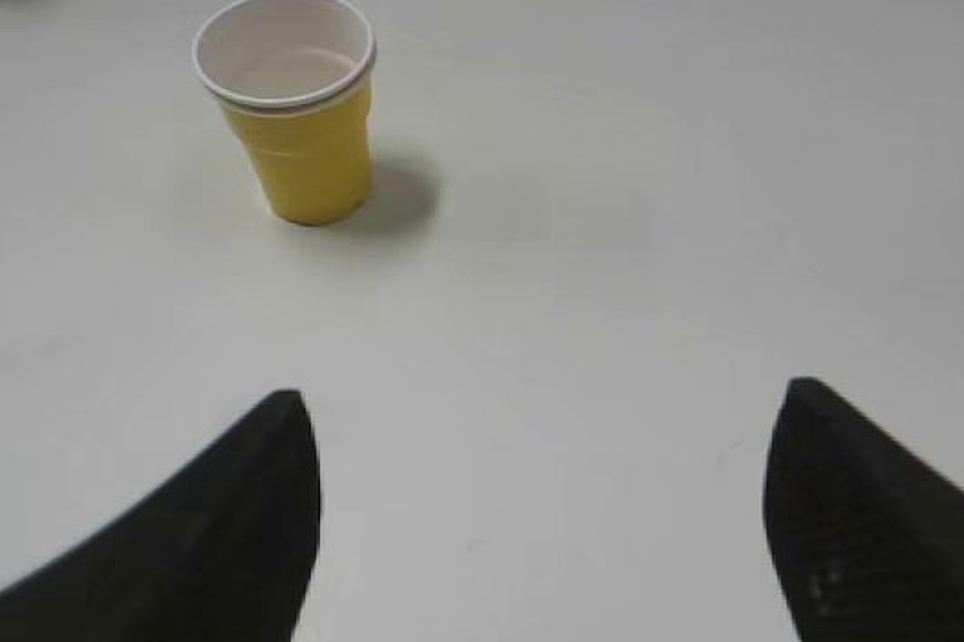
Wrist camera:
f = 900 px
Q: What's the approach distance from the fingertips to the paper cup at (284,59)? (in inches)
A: 12.2 in.
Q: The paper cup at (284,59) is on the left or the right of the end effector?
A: Left.
